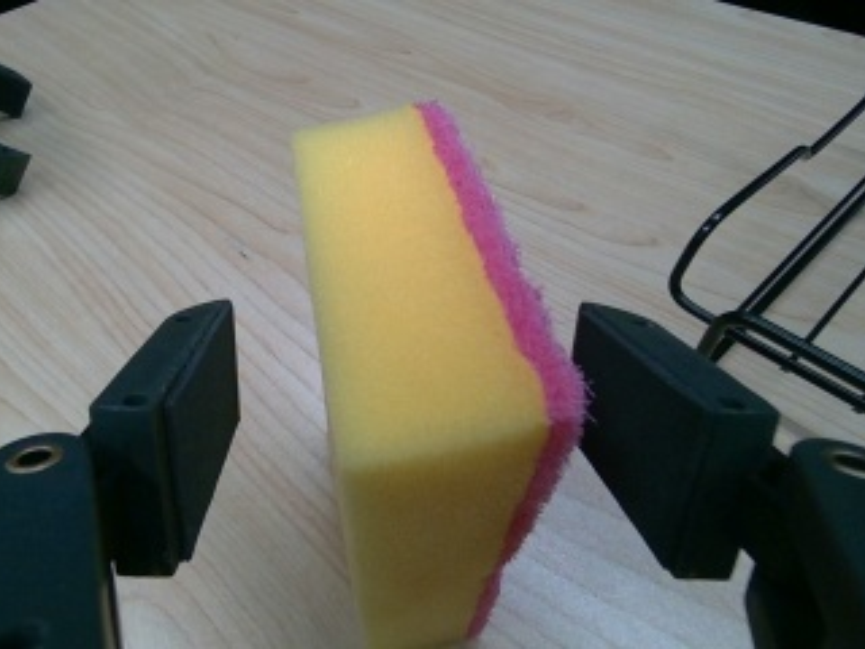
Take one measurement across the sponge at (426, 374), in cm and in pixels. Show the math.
Actual span ~ 2.9 cm
Edges: (325, 387), (567, 356)
Apparent span = sqrt((567 - 325)**2 + (387 - 356)**2) = 244 px
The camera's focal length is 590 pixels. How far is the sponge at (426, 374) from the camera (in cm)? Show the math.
Distance = focal length * actual span / apparent span = 590 * 2.9 / 244 = 7.0 cm
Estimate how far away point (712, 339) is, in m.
0.161
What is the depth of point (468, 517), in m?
0.081
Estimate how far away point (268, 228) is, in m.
0.255
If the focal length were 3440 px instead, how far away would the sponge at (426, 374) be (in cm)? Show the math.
Distance = focal length * actual span / apparent span = 3440 * 2.9 / 244 = 40.9 cm
